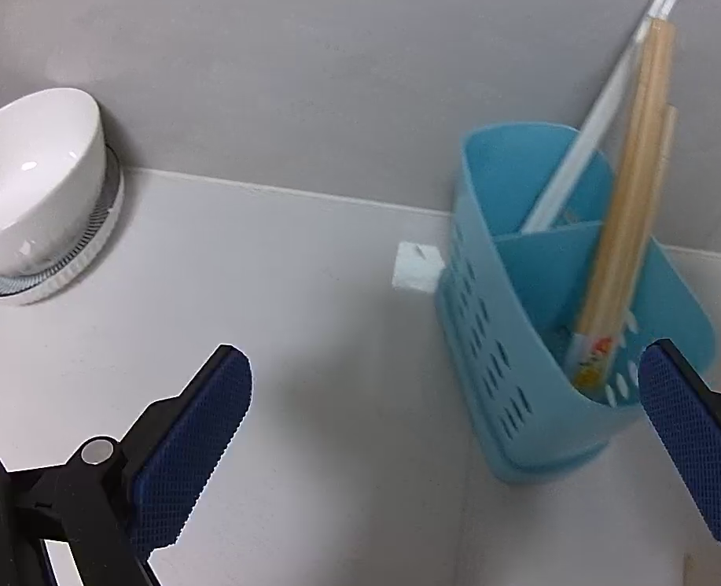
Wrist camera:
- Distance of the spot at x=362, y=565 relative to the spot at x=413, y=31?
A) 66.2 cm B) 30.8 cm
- B
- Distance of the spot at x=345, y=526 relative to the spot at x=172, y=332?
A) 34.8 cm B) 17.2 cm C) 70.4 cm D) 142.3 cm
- B
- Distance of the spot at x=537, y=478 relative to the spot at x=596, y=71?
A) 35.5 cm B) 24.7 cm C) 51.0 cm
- B
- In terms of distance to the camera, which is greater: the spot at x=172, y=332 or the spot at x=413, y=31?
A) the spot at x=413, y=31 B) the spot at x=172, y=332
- B
